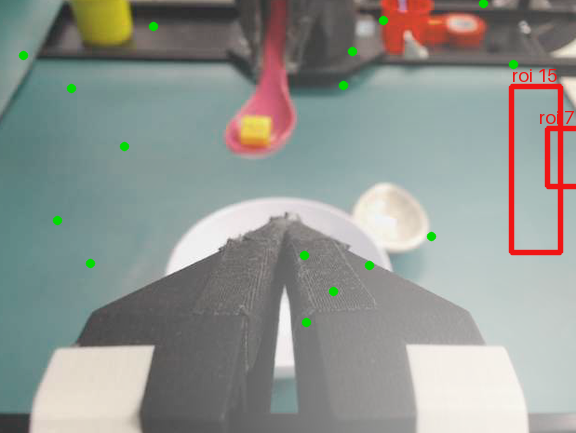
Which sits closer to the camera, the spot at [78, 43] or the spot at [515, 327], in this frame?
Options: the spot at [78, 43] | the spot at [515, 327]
the spot at [515, 327]

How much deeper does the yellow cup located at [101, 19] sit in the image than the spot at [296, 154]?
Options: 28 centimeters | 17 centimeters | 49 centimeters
17 centimeters

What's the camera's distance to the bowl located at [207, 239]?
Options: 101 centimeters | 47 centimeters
47 centimeters

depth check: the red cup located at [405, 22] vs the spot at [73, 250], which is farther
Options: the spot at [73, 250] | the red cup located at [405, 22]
the red cup located at [405, 22]

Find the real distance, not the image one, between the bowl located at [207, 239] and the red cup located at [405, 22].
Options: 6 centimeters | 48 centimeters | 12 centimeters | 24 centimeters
48 centimeters

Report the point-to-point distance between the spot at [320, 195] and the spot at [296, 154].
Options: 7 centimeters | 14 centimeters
7 centimeters

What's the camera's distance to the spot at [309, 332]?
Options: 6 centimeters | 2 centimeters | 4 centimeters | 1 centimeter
6 centimeters

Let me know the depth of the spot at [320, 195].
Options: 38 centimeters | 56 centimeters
56 centimeters

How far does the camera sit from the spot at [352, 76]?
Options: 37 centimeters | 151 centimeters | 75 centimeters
75 centimeters

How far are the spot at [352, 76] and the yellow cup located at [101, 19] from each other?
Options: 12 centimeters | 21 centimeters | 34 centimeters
34 centimeters

